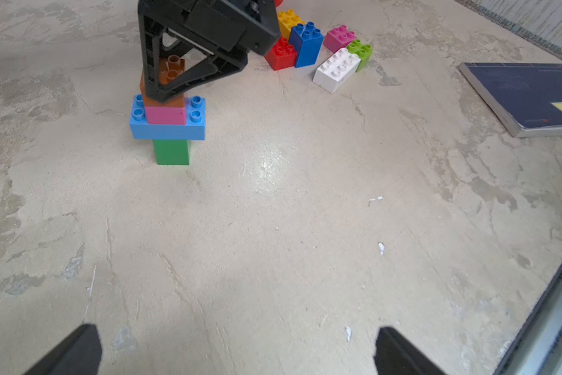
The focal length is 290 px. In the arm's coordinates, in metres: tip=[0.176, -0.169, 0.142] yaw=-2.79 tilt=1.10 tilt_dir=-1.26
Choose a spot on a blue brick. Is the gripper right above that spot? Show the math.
Blue brick: at (306, 37)
Going straight down, the gripper lands at: (226, 372)
Offset right in the picture ~ 0.088 m
Offset up in the picture ~ 0.331 m
Picture right, in the arm's axes = (cos(yaw), sin(yaw)) = (cos(-2.79), sin(-2.79)) = (-0.939, -0.344)
Picture up, in the arm's axes = (-sin(yaw), cos(yaw)) = (0.344, -0.939)
Move = offset right * picture right + offset up * picture up = 0.088 * (-0.939, -0.344) + 0.331 * (0.344, -0.939) = (0.031, -0.341) m
New position = tip + move = (0.176, -0.169) + (0.031, -0.341) = (0.207, -0.510) m
Distance to move = sqrt(0.031**2 + (-0.341)**2) = 0.342 m
Lined up (within 0.02 m)? 0.342 >= 0.02, so no
